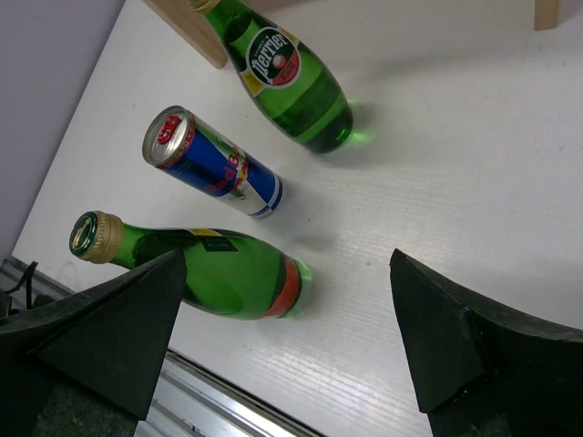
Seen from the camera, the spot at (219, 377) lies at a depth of 341 mm.
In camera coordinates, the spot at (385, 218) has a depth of 303 mm.
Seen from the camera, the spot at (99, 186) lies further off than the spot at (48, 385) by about 509 mm.
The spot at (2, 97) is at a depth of 643 mm.
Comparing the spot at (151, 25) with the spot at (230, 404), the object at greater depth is the spot at (151, 25).
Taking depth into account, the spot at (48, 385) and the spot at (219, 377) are 298 mm apart.
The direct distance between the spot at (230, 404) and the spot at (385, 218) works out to 218 mm.
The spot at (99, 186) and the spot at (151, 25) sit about 324 mm from each other.
